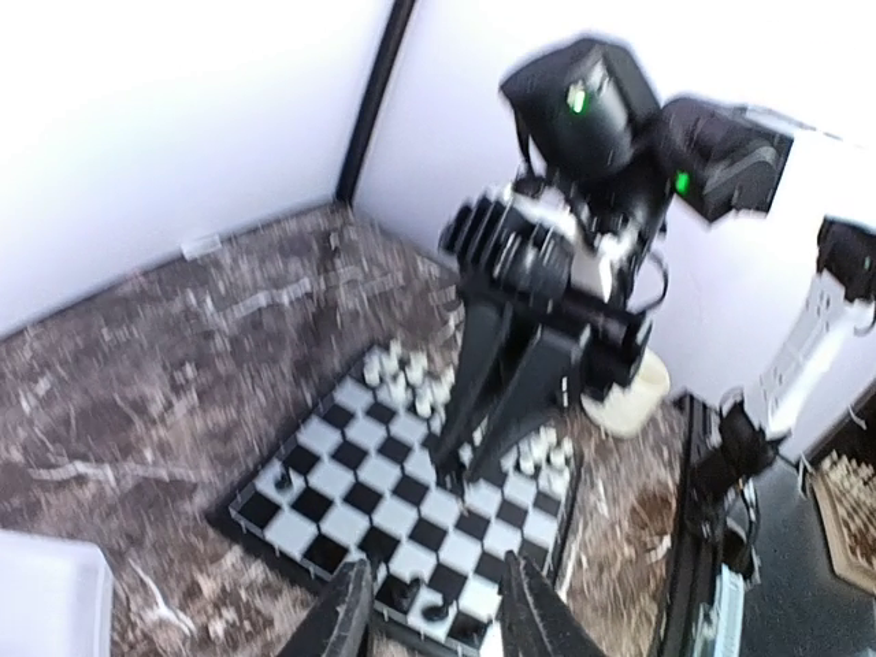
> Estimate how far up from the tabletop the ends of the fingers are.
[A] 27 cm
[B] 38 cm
[A]
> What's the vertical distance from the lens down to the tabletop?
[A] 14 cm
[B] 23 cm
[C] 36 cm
[C]
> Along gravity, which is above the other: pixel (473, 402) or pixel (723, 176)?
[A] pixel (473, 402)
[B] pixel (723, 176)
[B]
